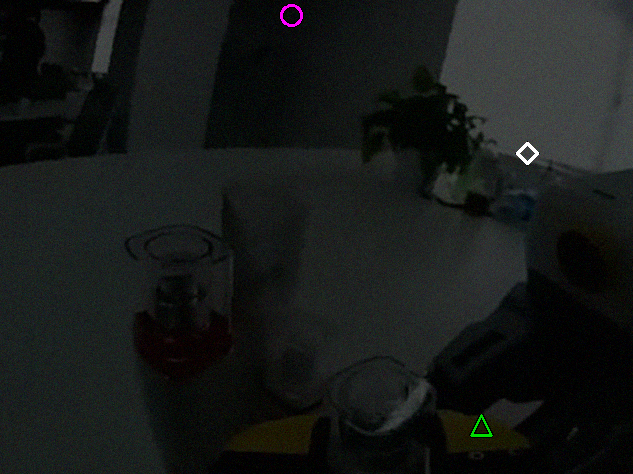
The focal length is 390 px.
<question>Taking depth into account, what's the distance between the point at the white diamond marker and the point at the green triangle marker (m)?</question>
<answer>2.47 meters</answer>
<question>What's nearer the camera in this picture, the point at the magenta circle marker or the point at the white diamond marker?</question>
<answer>The point at the white diamond marker</answer>
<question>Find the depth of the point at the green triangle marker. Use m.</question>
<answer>0.09 meters</answer>
